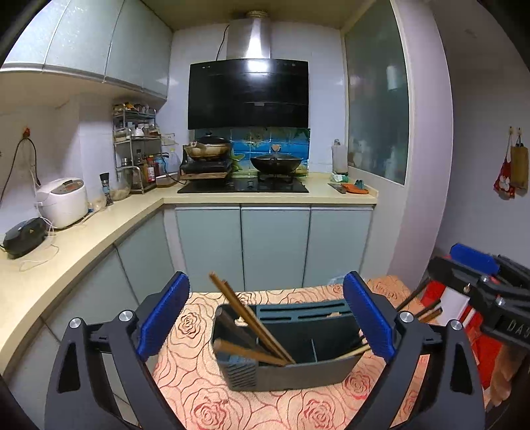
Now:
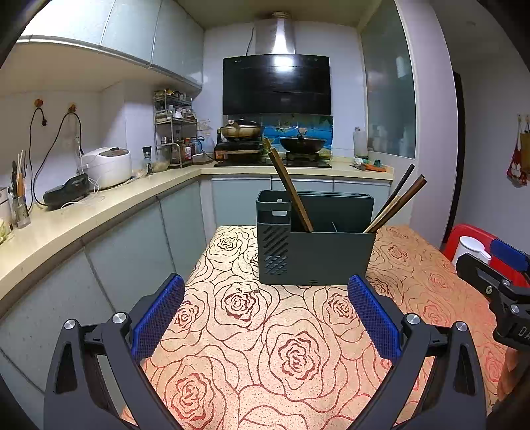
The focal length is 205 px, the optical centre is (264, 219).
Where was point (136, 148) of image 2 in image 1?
[93, 175]
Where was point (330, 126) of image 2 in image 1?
[307, 139]
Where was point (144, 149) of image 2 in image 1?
[101, 176]
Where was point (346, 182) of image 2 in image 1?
[324, 208]
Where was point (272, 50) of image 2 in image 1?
[245, 54]
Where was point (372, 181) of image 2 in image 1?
[353, 206]
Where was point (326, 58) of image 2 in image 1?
[305, 63]
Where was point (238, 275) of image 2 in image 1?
[205, 378]
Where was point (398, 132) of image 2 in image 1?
[384, 150]
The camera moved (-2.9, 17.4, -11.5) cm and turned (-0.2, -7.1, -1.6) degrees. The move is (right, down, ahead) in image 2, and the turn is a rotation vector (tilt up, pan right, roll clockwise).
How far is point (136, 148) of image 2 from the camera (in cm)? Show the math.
In image 1: (93, 175)
Lens distortion: too large to triangulate
Depth ≈ 104.8 cm
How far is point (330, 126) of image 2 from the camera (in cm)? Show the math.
In image 1: (307, 139)
Lens distortion: too large to triangulate
Depth ≈ 150.9 cm
